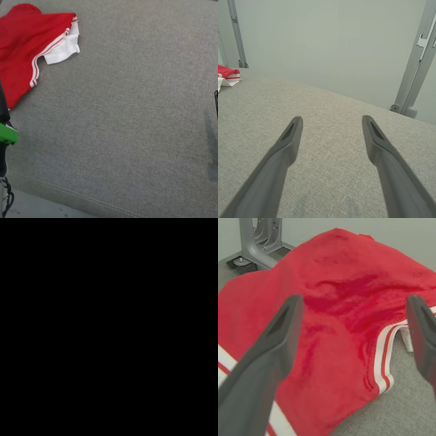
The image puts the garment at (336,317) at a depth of 0.241 m.
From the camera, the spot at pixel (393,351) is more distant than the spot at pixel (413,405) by 0.036 m.
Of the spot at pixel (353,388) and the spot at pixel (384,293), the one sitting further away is the spot at pixel (384,293).
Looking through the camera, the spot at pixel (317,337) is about 0.225 m away.
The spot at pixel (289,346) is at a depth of 0.092 m.
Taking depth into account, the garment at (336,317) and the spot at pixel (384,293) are 0.056 m apart.
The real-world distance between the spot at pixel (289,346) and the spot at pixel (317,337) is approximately 0.133 m.
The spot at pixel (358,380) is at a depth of 0.215 m.
